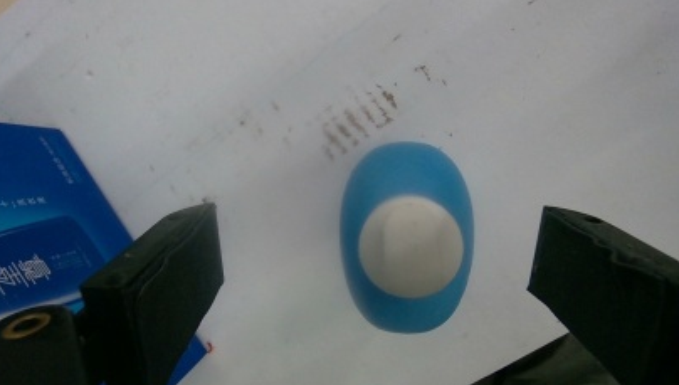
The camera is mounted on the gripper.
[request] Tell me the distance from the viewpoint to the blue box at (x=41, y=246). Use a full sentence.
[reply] Looking through the camera, the blue box at (x=41, y=246) is about 250 mm away.
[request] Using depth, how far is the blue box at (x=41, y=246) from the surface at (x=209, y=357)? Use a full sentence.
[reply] The distance of the blue box at (x=41, y=246) from the surface at (x=209, y=357) is about 166 mm.
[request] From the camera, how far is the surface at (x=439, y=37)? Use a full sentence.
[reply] In camera coordinates, the surface at (x=439, y=37) has a depth of 286 mm.
